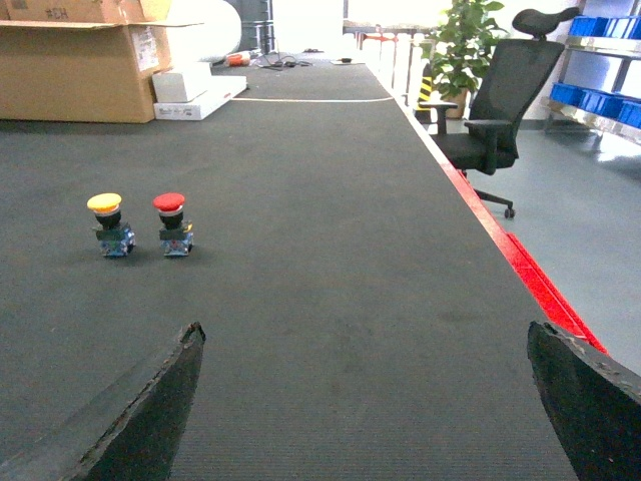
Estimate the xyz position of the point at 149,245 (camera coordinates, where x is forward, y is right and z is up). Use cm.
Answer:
(55.4, -24.5, 0.6)

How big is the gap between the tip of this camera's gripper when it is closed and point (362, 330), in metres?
0.323

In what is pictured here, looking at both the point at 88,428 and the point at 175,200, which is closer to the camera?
the point at 88,428

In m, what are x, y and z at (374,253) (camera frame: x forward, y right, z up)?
(0.555, 0.064, -0.005)

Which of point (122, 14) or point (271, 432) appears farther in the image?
point (122, 14)

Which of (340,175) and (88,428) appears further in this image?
(340,175)

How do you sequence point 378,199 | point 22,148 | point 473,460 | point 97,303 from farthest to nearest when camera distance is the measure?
1. point 22,148
2. point 378,199
3. point 97,303
4. point 473,460

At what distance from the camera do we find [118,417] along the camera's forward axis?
6.8 cm

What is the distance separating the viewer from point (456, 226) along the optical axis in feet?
2.065

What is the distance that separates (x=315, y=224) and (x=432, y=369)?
0.312m

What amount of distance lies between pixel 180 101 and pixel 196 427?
3.422 ft

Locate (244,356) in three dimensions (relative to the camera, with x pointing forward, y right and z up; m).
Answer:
(0.384, -0.079, -0.102)

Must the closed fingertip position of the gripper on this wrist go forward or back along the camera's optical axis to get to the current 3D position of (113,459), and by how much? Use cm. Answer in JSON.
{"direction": "back", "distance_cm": 3.5}

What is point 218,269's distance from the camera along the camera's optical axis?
50.9 centimetres

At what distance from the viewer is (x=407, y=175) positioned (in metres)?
0.817

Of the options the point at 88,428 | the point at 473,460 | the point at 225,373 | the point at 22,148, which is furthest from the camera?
the point at 22,148

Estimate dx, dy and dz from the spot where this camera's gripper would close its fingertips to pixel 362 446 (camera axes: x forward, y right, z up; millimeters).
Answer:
(208, 17, -129)

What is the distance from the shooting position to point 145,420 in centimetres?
7.4

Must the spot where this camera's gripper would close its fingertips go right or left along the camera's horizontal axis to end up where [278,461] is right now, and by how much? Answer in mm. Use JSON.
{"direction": "left", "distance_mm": 45}

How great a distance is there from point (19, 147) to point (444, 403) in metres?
1.064

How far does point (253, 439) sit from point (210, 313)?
0.163 metres

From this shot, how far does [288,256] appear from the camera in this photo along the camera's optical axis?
0.541 meters

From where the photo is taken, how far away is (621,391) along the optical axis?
7.5cm

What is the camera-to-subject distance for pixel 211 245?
1.832 ft

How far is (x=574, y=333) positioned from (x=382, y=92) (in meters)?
1.335

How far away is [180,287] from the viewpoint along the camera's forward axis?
0.476 metres

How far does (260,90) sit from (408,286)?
4.344 ft
